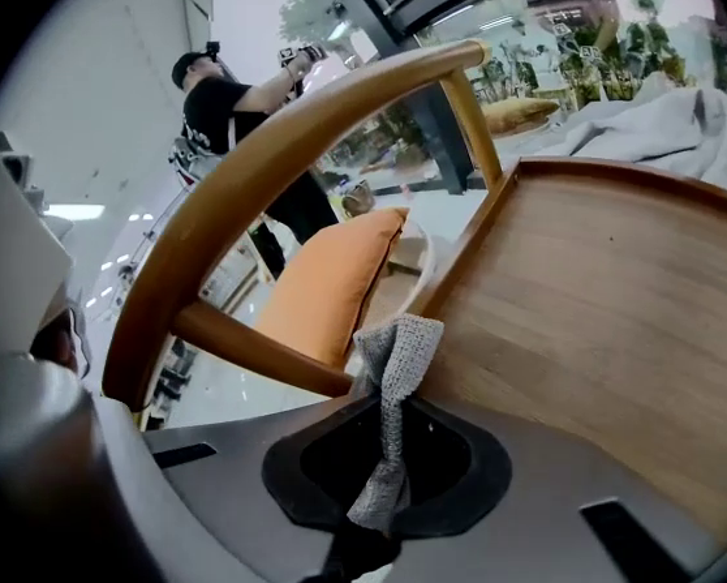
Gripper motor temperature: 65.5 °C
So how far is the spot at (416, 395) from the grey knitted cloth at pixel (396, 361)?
Approx. 20 millimetres
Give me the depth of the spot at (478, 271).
Approx. 120 millimetres
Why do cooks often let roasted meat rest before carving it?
Resting helps the meat keep more of its juices when it is cut.
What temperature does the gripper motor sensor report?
65.5 °C
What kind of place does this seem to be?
It is a bright indoor room with ceiling lights, furniture and large windows.
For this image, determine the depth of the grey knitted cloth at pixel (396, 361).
Approx. 93 millimetres
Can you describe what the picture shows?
A gripper holds a piece of grey fabric near a wooden chair with an orange cushion and a rimmed wooden surface, while a person in black stands in the background.
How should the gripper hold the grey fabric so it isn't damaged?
Gently, without pulling or snagging it.
